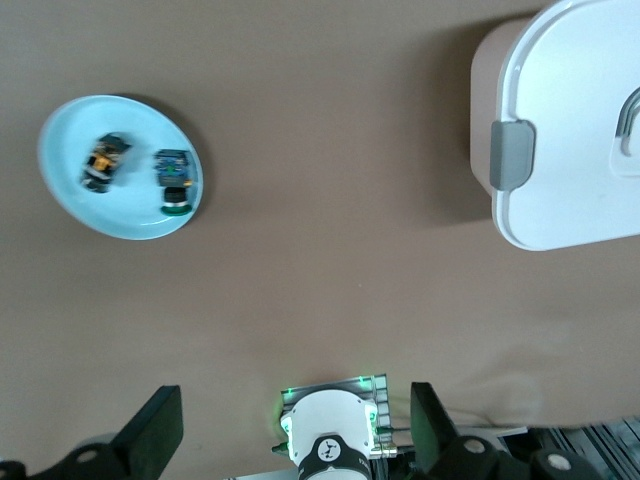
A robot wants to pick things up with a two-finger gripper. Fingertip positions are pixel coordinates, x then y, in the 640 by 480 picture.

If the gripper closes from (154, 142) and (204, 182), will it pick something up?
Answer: No

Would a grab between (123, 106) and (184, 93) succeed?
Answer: No

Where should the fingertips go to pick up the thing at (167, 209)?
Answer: [[153, 181], [209, 203]]

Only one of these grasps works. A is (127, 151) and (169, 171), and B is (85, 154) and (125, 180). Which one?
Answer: B

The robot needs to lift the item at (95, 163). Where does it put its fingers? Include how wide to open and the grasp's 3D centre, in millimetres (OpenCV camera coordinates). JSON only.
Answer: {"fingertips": [[87, 150], [129, 172]], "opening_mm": 52, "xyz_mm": [-263, -102, 472]}

